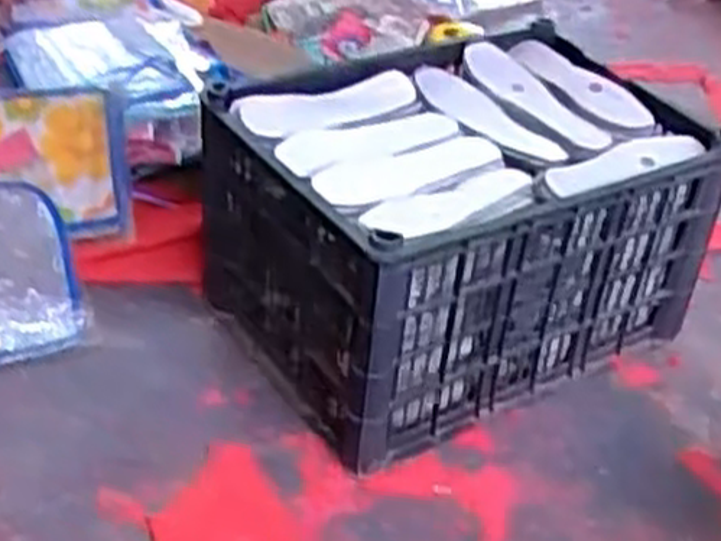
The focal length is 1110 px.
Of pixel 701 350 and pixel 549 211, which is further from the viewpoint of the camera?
pixel 701 350

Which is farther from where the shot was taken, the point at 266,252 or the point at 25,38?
the point at 25,38

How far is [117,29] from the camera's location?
1868mm

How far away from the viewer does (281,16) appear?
2113 mm

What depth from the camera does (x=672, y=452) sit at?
1180 millimetres

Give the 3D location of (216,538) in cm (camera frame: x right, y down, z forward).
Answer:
(-13.6, 25.4, 107.2)

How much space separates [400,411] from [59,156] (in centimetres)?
61.2

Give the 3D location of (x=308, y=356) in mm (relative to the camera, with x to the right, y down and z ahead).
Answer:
(-55, 91, 1195)

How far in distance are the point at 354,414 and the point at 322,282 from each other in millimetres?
135

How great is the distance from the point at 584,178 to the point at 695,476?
342 millimetres

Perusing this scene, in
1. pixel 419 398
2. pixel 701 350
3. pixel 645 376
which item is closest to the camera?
pixel 419 398

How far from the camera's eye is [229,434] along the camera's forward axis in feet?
3.979

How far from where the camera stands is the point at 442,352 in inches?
45.27

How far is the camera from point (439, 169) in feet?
3.944

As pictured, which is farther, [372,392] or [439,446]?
[439,446]

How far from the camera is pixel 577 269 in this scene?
46.61 inches

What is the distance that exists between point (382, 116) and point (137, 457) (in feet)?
1.477

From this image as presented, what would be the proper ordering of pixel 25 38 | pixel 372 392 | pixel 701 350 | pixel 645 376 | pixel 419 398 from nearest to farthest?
pixel 372 392 < pixel 419 398 < pixel 645 376 < pixel 701 350 < pixel 25 38

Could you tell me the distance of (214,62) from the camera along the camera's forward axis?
71.12 inches

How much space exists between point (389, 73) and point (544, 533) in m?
0.582

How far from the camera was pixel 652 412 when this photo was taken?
4.046ft

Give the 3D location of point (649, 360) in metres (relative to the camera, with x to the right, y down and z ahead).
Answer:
(0.361, 0.113, 1.367)

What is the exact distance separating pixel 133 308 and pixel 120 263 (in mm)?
66
